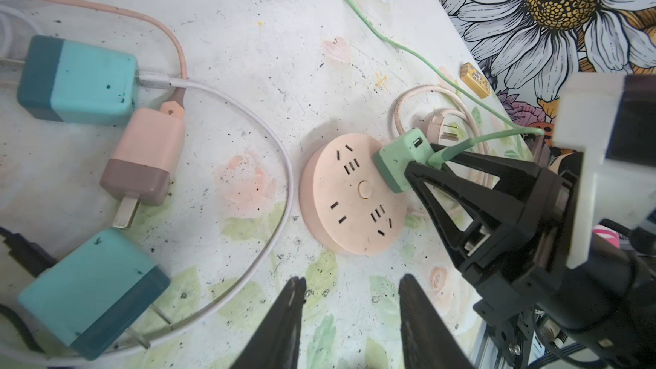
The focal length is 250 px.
**Question:** If the image is turned a quarter turn counterclockwise, does the socket end up higher or lower than the pink-brown charger?
**Answer:** higher

**Question:** Drawing a vertical divider line midway between the socket and the pink-brown charger, which side of it is the socket on, left or right?
**Answer:** right

